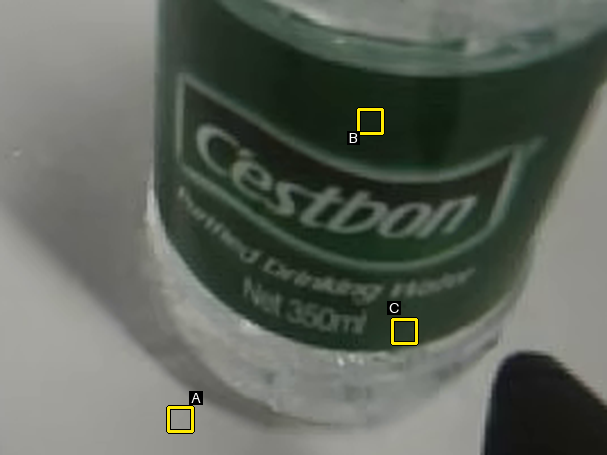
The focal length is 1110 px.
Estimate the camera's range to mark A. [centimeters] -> around 17.2 centimetres
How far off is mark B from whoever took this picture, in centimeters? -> around 11.4 centimetres
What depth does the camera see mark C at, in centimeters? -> around 14.5 centimetres
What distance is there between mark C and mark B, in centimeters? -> around 4.0 centimetres
